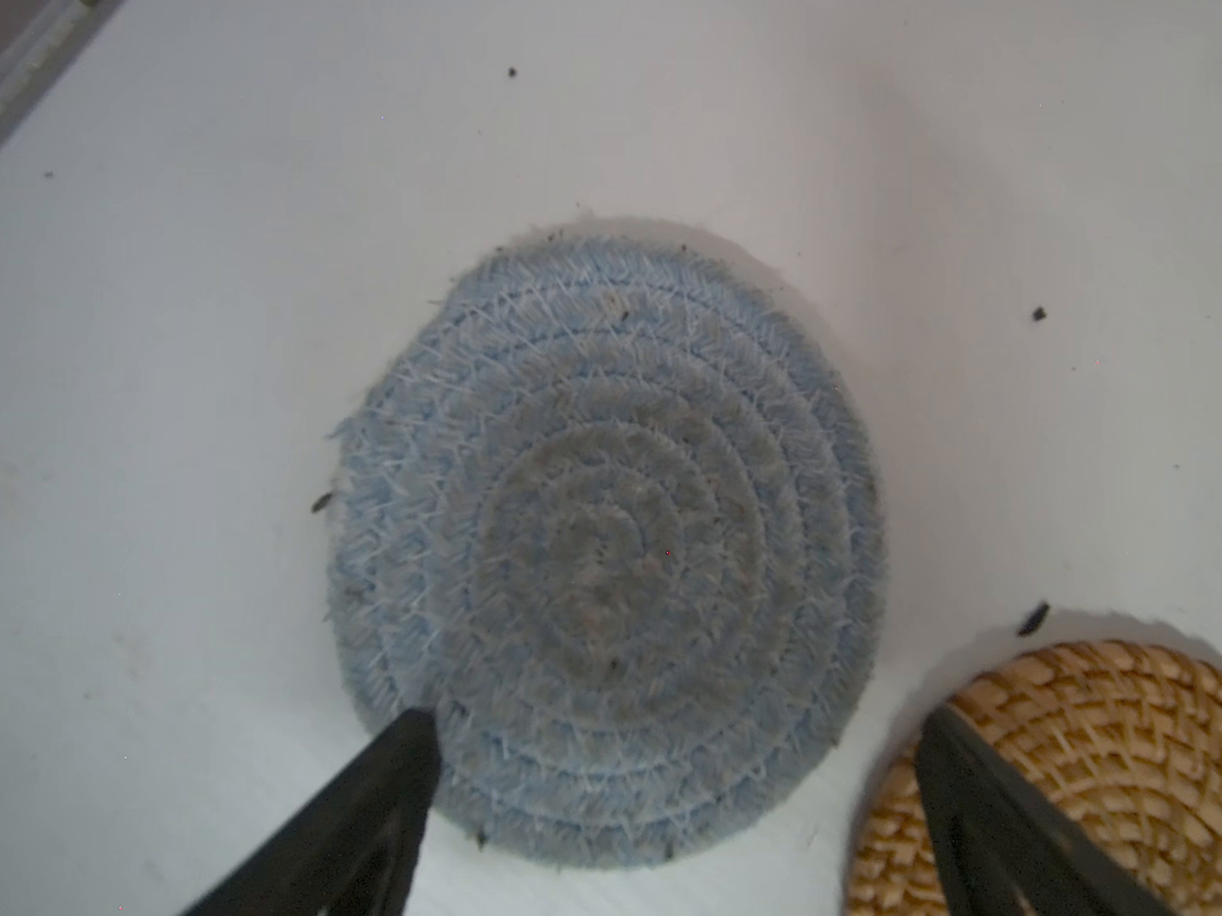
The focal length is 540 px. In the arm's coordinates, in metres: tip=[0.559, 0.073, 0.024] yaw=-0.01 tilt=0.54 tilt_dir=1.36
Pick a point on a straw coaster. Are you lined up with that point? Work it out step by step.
Straw coaster: at (1165, 759)
Going straight down, the gripper lands at: (670, 716)
Error right in the picture ≈ 0.096 m
Error up in the picture ≈ -0.010 m
Picture right, in the arm's axes = (cos(yaw), sin(yaw)) = (cos(-0.01), sin(-0.01)) = (1.000, -0.010)
Picture up, in the arm's axes = (-sin(yaw), cos(yaw)) = (0.010, 1.000)
Move = error right × picture right + error up × picture up = 0.096 × (1.000, -0.010) + (-0.010) × (0.010, 1.000) = (0.096, -0.011) m
New position = tip + move = (0.559, 0.073) + (0.096, -0.011) = (0.655, 0.062) m
Length of the move = √(0.096² + (-0.011)²) = 0.097 m
Lined up (within 0.02 m)? 0.097 ≥ 0.02, so no
